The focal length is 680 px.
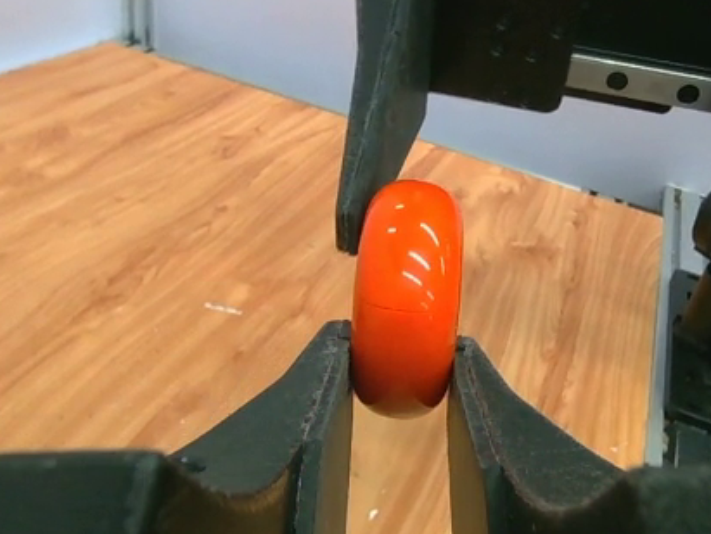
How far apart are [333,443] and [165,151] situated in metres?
0.594

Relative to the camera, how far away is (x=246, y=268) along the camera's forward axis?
51.8cm

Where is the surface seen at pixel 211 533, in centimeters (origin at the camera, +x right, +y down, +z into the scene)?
(-1.0, 1.9, 4.9)

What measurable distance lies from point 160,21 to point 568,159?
584 millimetres

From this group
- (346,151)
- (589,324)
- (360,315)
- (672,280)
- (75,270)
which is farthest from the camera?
(672,280)

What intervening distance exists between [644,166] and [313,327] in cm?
50.1

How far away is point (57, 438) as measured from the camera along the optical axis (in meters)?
0.370

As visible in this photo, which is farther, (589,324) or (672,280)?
(672,280)

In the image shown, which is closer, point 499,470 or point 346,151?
point 499,470

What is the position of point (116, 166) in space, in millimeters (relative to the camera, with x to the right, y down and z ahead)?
(-213, -90, 619)

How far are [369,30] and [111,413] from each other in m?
0.310

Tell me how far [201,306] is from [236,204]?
0.472ft

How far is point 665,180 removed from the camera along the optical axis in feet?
2.528

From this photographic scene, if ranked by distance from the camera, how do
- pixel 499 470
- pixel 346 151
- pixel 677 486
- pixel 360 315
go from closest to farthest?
pixel 677 486 < pixel 499 470 < pixel 360 315 < pixel 346 151

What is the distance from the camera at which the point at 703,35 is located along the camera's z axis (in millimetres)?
175

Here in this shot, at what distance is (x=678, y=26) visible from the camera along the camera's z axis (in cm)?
17.6

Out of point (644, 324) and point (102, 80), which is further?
point (102, 80)

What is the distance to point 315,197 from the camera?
0.624 meters

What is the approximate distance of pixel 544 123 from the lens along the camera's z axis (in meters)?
0.797

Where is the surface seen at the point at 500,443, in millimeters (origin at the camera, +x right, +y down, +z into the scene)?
(18, 22, 83)

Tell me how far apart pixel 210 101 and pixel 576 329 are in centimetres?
48.4

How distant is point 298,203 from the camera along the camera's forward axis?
613 millimetres

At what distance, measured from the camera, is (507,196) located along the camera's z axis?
2.249ft
